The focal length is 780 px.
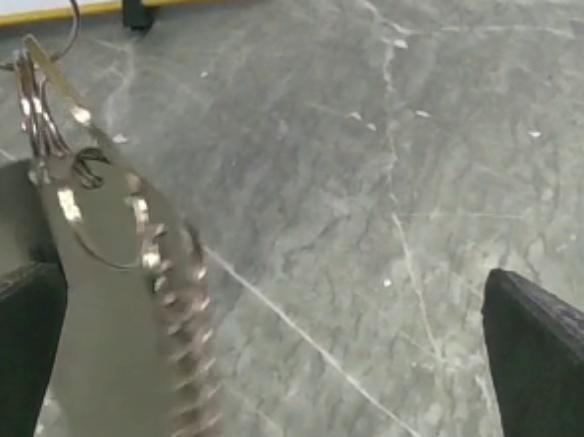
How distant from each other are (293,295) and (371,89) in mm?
163

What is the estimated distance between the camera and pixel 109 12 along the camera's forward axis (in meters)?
0.589

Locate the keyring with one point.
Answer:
(76,182)

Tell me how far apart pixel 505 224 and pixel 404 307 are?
0.073 m

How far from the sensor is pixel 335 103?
479 millimetres

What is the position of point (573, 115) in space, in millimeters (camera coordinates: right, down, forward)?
(162, -59, 442)

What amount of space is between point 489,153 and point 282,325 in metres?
0.156

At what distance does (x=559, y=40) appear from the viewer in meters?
0.493

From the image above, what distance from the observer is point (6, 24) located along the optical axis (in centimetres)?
55.8

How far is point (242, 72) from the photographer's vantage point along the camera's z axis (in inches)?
20.30

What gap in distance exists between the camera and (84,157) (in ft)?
0.429

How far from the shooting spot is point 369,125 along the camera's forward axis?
0.462 meters

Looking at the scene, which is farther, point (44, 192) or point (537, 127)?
point (537, 127)

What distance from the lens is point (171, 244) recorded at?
0.144 metres

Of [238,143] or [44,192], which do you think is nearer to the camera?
[44,192]

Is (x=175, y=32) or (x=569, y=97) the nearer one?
(x=569, y=97)

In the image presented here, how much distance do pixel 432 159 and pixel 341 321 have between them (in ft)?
0.389

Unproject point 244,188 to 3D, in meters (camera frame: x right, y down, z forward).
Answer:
(-0.027, -0.017, 0.439)
